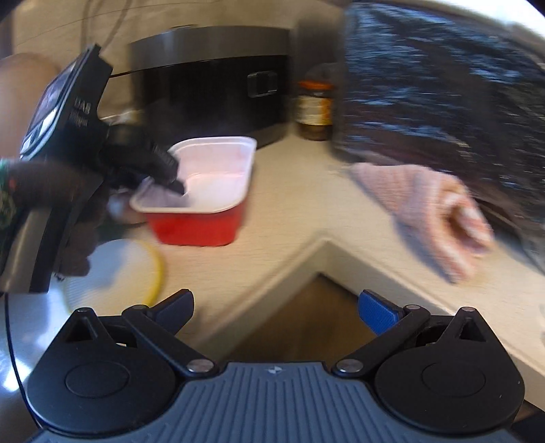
(1) Can you tell how far the point at (x=342, y=98) is from the camera, in cm?
Solution: 32.8 centimeters
(2) Which has the lower depth value, the point at (x=189, y=274) or the point at (x=145, y=162)?
Solution: the point at (x=145, y=162)
(3) What depth does the camera see the point at (x=320, y=225) at, in cm?
Solution: 27.7 centimeters
(4) is the point at (x=142, y=330) nearer to camera compared to the point at (x=236, y=241)
(yes/no)
Solution: yes
(5) What depth would a depth sensor at the camera report for the point at (x=264, y=96), in cm?
Solution: 35.5 centimeters
(6) How long would a straight line from the point at (x=320, y=225) to the point at (x=264, y=96) be, in cm?
Solution: 22.6 centimeters
